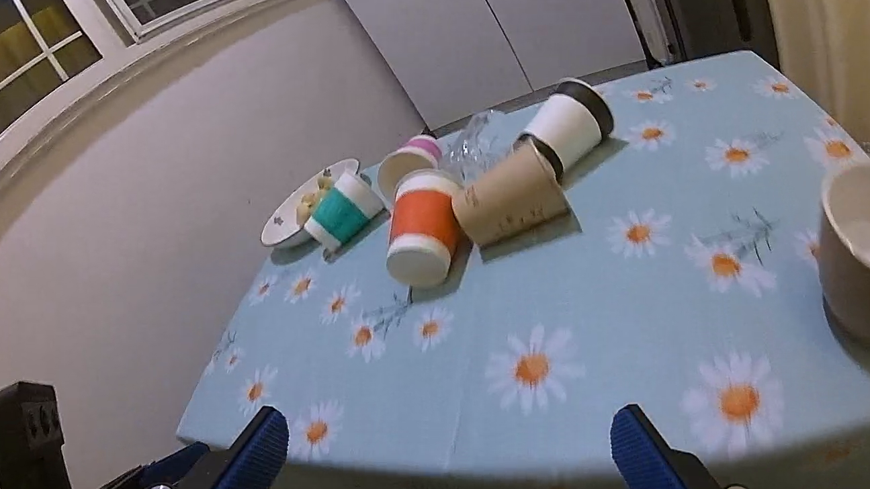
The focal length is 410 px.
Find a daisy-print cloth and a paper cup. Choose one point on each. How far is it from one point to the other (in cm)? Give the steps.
Daisy-print cloth: at (457, 409), depth ≈ 26.7 cm
Paper cup: at (423, 239), depth ≈ 33.7 cm
Gap in the image plane ≈ 12.5 cm
Depth gap = 33.7 - 26.7 = 7.0 cm
Total distance = sqrt(gap in the image plane^2 + depth gap^2) = sqrt(12.5^2 + 7.0^2) = 14.3 cm
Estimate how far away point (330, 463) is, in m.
0.289
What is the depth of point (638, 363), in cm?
22.2
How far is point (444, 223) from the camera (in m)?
0.354
